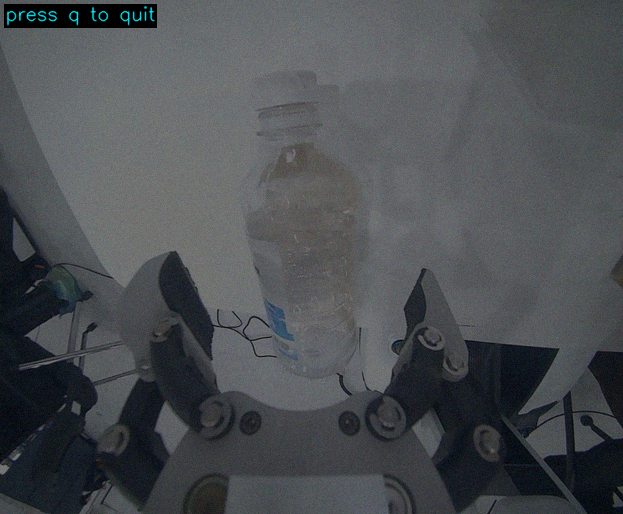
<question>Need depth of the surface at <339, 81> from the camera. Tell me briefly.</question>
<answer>Approximately 4.8 inches.</answer>
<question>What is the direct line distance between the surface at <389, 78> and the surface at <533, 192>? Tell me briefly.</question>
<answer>approx 4.3 inches</answer>
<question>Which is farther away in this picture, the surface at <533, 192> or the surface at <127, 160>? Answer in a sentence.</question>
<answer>That's the surface at <127, 160>.</answer>
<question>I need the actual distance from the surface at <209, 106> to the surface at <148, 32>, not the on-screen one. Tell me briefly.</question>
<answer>roughly 2.1 inches</answer>
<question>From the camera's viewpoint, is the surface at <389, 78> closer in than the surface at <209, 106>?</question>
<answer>yes</answer>
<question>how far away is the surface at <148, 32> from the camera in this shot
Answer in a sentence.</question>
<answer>It's 5.0 inches away.</answer>
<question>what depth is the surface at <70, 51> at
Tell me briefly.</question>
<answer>Close to 5.4 inches.</answer>
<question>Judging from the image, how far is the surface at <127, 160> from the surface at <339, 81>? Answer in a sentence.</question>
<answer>I get 6.6 inches.</answer>
